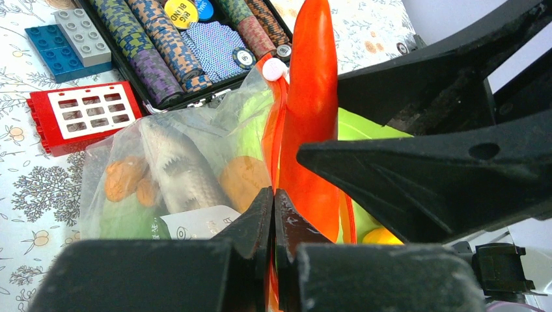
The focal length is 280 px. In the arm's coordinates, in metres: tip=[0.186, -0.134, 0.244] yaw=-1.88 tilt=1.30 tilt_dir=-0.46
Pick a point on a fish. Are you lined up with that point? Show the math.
Fish: at (183, 173)
Going straight down, the gripper lands at: (183, 237)
Gap right in the picture ≈ -0.032 m
Gap up in the picture ≈ 0.035 m
Picture right, in the arm's axes = (cos(yaw), sin(yaw)) = (cos(-1.88), sin(-1.88)) = (-0.304, -0.953)
Picture up, in the arm's axes = (-sin(yaw), cos(yaw)) = (0.953, -0.304)
Move = gap right * picture right + gap up * picture up = -0.032 * (-0.304, -0.953) + 0.035 * (0.953, -0.304) = (0.043, 0.020) m
New position = tip + move = (0.186, -0.134) + (0.043, 0.020) = (0.229, -0.114) m
Length of the move = sqrt(0.043^2 + 0.020^2) = 0.047 m
Lined up (within 0.02 m)? 0.047 >= 0.02, so no
